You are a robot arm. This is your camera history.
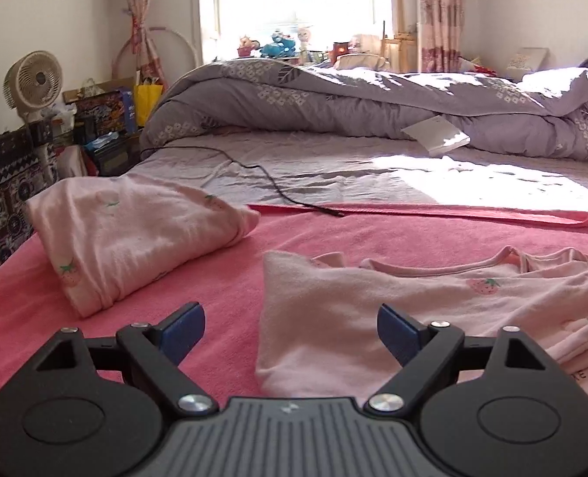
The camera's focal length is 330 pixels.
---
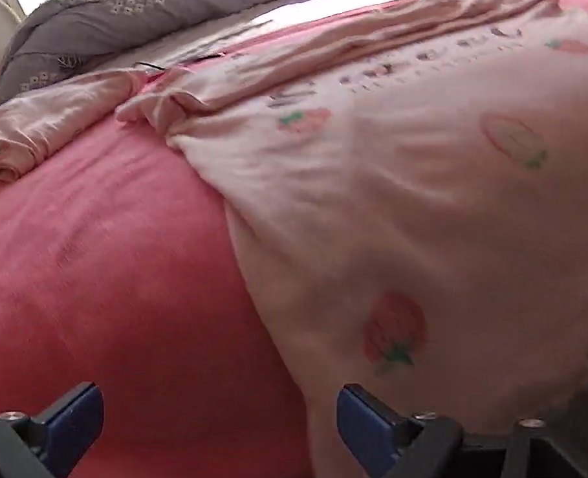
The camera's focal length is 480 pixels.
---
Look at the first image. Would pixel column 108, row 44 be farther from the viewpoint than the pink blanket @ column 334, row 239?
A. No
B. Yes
B
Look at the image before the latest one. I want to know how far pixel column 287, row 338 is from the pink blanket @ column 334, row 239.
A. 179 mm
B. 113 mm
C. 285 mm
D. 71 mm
A
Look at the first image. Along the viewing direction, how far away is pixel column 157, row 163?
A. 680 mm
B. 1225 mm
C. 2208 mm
A
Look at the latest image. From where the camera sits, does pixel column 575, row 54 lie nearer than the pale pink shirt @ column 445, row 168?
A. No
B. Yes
A
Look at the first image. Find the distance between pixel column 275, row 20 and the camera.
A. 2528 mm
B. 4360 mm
A
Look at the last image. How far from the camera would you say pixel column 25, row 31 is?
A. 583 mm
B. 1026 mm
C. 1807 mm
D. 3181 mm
B
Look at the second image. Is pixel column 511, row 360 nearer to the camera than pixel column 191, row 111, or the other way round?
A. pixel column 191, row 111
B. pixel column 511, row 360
B
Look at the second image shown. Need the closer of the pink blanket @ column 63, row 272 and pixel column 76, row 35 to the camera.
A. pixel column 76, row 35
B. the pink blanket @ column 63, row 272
B
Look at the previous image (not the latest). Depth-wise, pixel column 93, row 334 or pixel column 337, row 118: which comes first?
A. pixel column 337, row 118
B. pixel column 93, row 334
B
